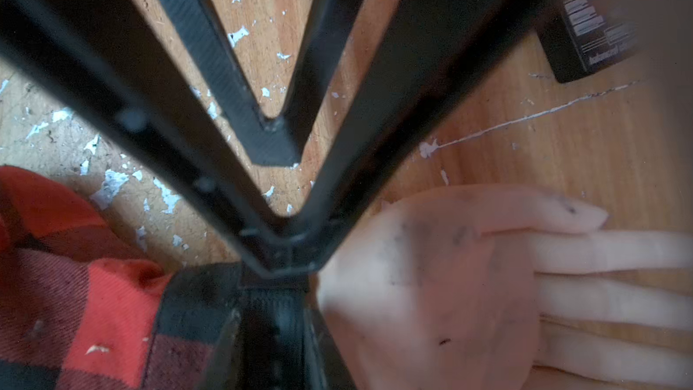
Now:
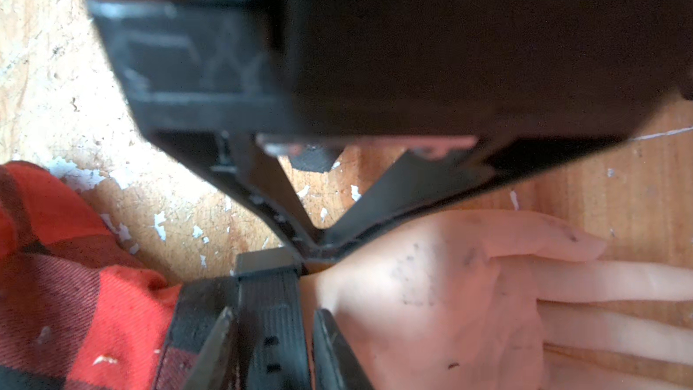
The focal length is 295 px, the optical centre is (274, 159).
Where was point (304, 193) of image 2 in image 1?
[270, 193]
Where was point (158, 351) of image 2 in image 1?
[146, 338]
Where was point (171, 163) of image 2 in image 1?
[148, 180]
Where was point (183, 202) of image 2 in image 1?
[162, 214]
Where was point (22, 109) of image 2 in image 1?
out of view
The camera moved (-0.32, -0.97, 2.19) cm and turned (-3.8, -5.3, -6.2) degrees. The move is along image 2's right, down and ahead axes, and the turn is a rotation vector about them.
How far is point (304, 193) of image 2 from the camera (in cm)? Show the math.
Match in image 1: (270, 193)
Lens distortion: small
Corrected for the turn = (270, 193) rotated by (3.8, 5.3, 6.2) degrees = (295, 174)
Disparity in y = 174 − 193 = -19 px
Pixels from centre = 174 − 159 = 15 px
Depth = (focal length × move down − pixels from centre × move ahead) ÷ disparity = (295 × (-0.97) − 15 × 2.19) ÷ (-19) = (-286.15 − 32.85) ÷ (-19) = -319 ÷ (-19) = 16.8 cm
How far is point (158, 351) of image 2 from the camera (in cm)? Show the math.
Match in image 1: (146, 338)
Lens distortion: small, but non-square pixels can throw off triangulation
Depth ≈ 10.8 cm
